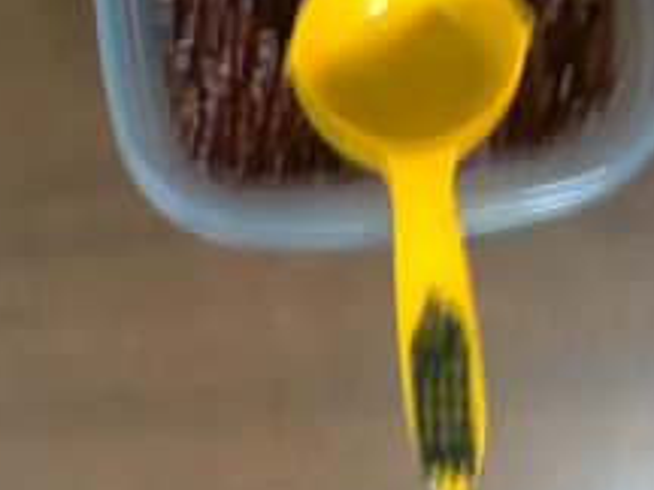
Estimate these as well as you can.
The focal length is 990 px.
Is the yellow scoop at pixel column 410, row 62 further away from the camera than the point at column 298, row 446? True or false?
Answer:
False.
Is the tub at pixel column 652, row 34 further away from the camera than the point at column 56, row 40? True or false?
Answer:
False.
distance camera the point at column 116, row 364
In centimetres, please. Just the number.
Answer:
37
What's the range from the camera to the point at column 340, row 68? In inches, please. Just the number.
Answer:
11
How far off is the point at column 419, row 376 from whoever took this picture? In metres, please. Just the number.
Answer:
0.27
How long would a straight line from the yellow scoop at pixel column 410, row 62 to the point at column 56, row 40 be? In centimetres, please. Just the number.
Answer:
14
